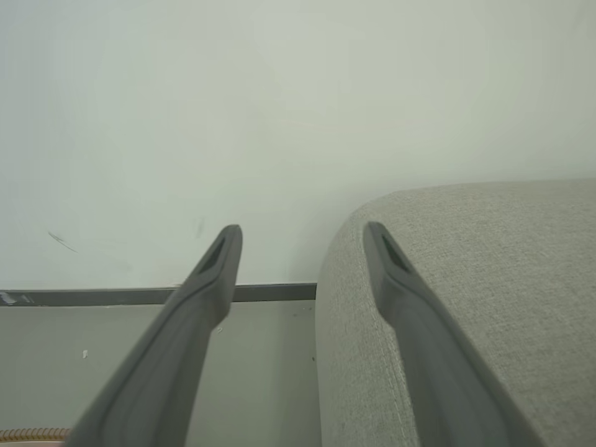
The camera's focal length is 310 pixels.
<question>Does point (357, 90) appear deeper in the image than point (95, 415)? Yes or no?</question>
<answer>yes</answer>
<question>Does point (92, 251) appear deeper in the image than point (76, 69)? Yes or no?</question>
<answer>yes</answer>
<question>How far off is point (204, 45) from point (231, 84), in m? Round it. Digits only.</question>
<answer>0.05</answer>
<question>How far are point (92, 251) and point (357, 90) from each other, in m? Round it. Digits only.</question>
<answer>0.51</answer>
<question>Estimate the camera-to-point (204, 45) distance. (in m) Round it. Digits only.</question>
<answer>0.34</answer>
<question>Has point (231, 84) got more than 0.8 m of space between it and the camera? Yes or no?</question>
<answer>no</answer>
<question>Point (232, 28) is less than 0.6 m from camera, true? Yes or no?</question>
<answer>yes</answer>
